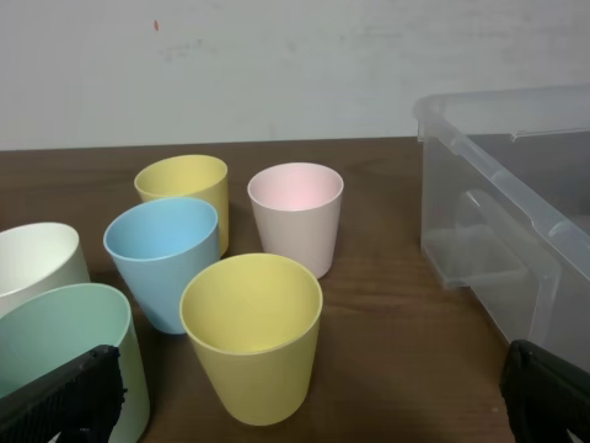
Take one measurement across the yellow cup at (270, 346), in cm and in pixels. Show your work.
Physical span ≈ 10.0 cm
Endpoints: (229, 258), (298, 407)
Span in the image = √((298 − 229)² + (407 − 258)²) = 164 px
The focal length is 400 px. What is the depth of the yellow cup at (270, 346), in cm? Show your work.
Depth = focal length × physical span / span in the image = 400 × 10.0 / 164 = 24.4 cm
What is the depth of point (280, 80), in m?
0.544
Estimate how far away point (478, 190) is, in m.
0.247
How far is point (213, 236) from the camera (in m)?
0.280
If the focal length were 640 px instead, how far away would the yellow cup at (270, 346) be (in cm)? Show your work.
Depth = focal length × physical span / span in the image = 640 × 10.0 / 164 = 39.0 cm
